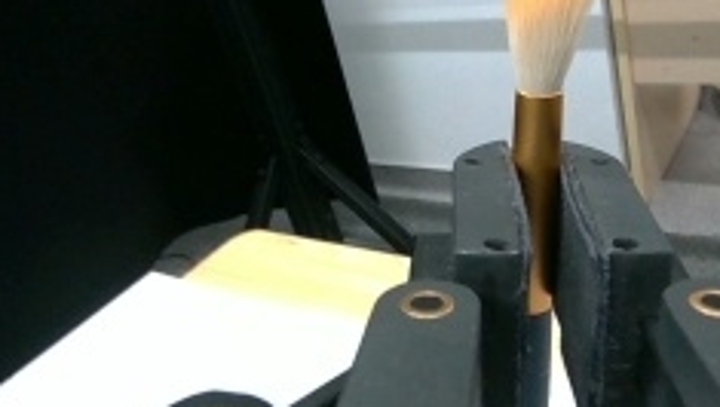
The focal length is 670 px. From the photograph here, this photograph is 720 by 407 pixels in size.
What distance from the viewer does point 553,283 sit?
4.14 inches

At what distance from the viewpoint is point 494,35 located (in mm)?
1440

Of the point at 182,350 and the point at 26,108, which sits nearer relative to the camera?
the point at 182,350

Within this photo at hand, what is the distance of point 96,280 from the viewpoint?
1516mm

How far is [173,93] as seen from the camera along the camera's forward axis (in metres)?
1.56

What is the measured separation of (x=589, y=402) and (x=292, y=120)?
5.096ft

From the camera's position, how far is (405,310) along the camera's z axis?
70 millimetres

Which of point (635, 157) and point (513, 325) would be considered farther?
point (635, 157)

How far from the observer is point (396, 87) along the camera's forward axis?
1687mm

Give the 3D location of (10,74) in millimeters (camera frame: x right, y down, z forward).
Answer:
(-633, -241, 1331)

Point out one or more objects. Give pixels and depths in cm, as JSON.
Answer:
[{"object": "brush", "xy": [546, 22], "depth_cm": 8.6}]

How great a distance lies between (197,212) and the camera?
1662 millimetres

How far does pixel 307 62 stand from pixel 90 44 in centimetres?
43.6

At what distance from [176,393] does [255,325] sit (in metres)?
0.07

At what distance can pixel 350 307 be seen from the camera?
505 millimetres

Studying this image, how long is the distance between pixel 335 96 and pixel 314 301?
109.0 centimetres

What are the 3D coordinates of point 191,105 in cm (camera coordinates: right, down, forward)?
(-37.7, -22.8, 159.7)

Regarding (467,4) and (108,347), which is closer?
(108,347)
